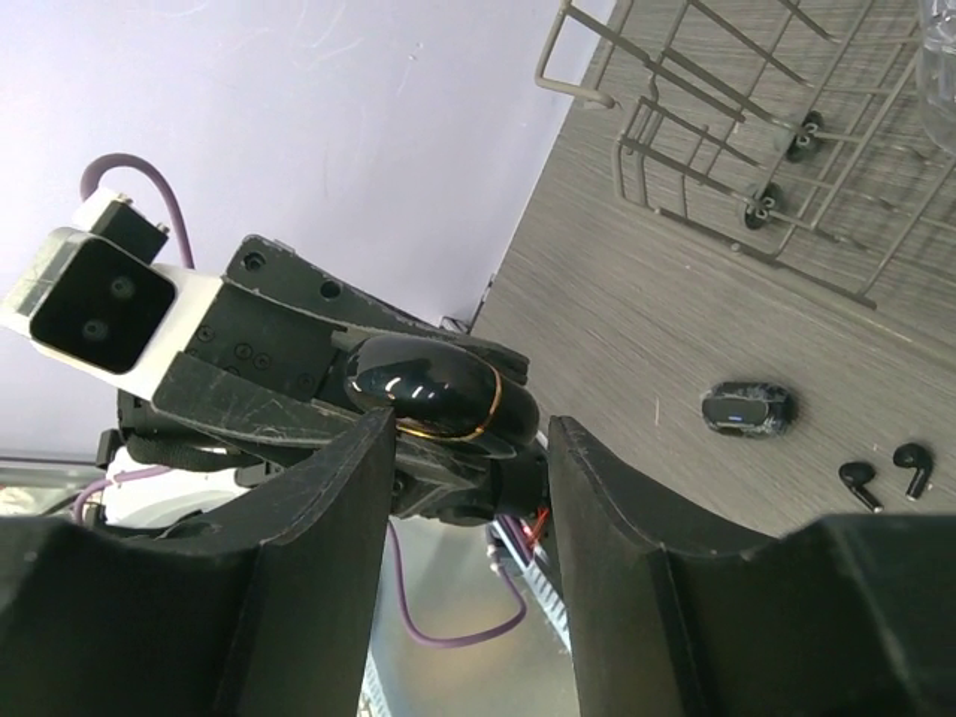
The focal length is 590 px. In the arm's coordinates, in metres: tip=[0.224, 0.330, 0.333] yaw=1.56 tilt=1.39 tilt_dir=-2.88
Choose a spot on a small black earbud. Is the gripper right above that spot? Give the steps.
Small black earbud: at (911, 454)
Spot straight below the gripper: (469, 428)
Error right in the image ≈ -0.007 m, ignoring height (the point only appears right of the landing spot because of the viewpoint)
Error up in the image ≈ 0.032 m, ignoring height (the point only appears below the landing spot because of the viewpoint)
Image right, in the arm's axes = (cos(yaw), sin(yaw)) = (cos(1.56), sin(1.56)) = (0.011, 1.000)
Image up, in the arm's axes = (-sin(yaw), cos(yaw)) = (-1.000, 0.011)
Move = error right · image right + error up · image up = -0.007 · (0.011, 1.000) + 0.032 · (-1.000, 0.011) = (-0.032, -0.007) m
Goal = tip + move = (0.224, 0.330) + (-0.032, -0.007) = (0.192, 0.323) m
Distance to move = √((-0.032)² + (-0.007)²) = 0.033 m
Lined up (within 0.02 m)? 0.033 ≥ 0.02, so no
